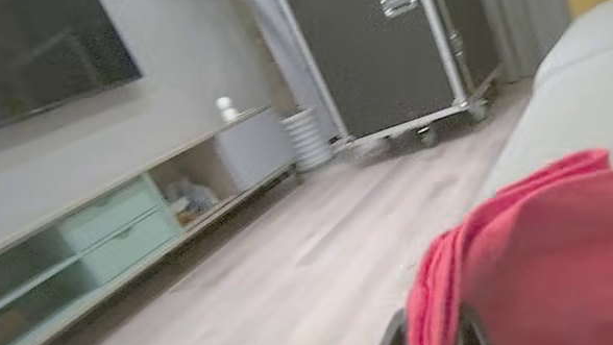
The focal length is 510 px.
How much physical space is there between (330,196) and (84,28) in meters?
1.34

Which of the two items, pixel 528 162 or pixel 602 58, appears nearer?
pixel 528 162

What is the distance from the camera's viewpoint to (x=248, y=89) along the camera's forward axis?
362.1 centimetres

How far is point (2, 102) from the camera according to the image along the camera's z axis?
94.56 inches

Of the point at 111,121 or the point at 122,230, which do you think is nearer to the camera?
the point at 122,230

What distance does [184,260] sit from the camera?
9.155 ft

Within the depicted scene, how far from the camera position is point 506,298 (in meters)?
0.11

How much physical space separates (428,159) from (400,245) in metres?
0.91

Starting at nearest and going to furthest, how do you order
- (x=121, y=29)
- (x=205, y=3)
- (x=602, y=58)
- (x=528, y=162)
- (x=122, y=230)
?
(x=528, y=162), (x=602, y=58), (x=122, y=230), (x=121, y=29), (x=205, y=3)

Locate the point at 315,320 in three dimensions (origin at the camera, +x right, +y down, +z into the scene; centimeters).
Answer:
(1.7, 40.5, 141.3)

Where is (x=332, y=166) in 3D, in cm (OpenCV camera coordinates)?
(16.3, -3.9, 335.3)

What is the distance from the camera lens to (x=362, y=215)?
2135 millimetres

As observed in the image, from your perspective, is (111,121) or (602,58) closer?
(602,58)

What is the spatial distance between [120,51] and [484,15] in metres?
1.95

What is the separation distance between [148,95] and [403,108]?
1332 millimetres

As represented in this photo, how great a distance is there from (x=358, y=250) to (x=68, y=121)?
158.2 centimetres

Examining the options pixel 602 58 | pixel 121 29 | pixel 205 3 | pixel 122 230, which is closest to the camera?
pixel 602 58

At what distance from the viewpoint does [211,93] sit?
338.4 cm

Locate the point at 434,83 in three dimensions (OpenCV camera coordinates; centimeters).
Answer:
(61.2, -43.0, 253.6)

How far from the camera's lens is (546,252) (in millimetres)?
113

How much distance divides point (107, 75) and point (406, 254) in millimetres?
1865

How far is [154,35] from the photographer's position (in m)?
3.20

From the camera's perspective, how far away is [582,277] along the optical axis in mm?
113
